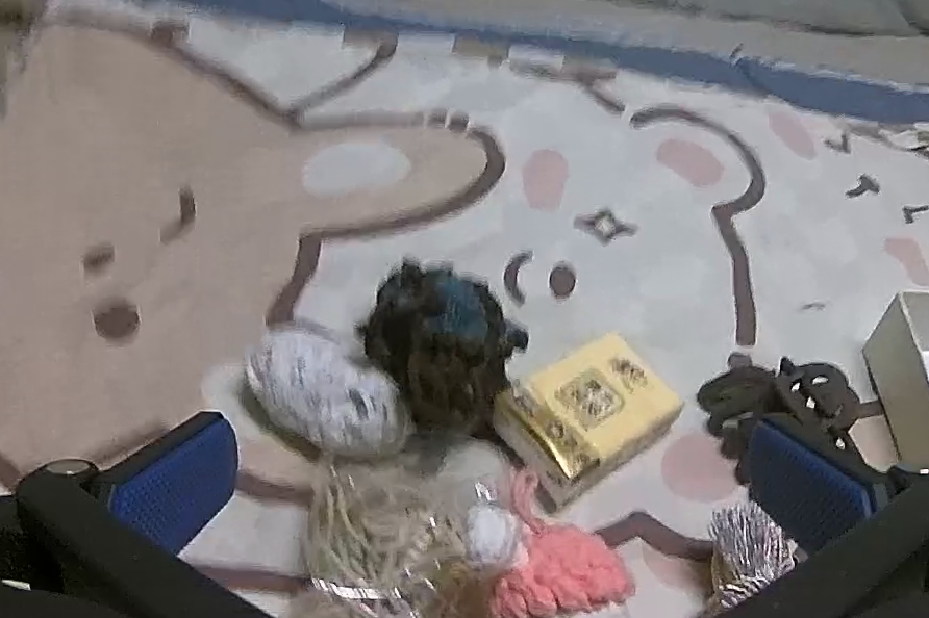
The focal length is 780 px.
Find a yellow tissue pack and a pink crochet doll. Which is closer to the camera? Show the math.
Yellow tissue pack: pixel (589, 412), depth ≈ 33.5 cm
Pink crochet doll: pixel (560, 575), depth ≈ 24.7 cm
Depths: 24.7 < 33.5
Closer to the camera: pink crochet doll
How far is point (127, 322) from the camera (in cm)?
36.5
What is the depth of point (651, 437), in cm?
34.8
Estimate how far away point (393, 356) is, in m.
0.316
